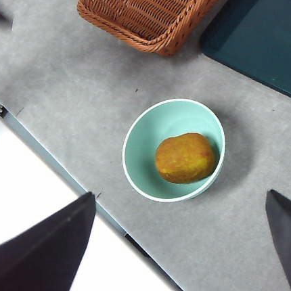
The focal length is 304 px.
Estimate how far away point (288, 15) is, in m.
0.412
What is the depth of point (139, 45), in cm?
39.7
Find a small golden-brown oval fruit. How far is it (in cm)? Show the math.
Location: (185, 157)
Edges: (156, 166), (214, 150)
Size in pixels = sqrt((214 - 156)^2 + (166 - 150)^2) = 60 px
Actual size ≈ 6.8 cm
Distance from the camera = focal length * actual size / size in pixels = 304 * 6.8 / 60 = 34.5 cm
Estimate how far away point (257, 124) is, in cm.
37.1
